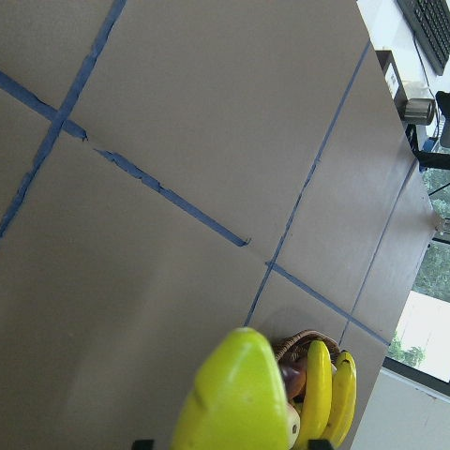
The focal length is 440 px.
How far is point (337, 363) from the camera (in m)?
0.777
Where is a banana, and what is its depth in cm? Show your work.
Pixel: (318, 397)
Endpoints: (306, 395), (331, 399)
Apparent size = sqrt((331 - 306)^2 + (399 - 395)^2) = 25 px
Real size ≈ 3.9 cm
Depth = focal length * real size / apparent size = 440 * 3.9 / 25 = 68.6 cm
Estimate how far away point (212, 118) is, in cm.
47.2
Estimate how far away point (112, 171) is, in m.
0.393
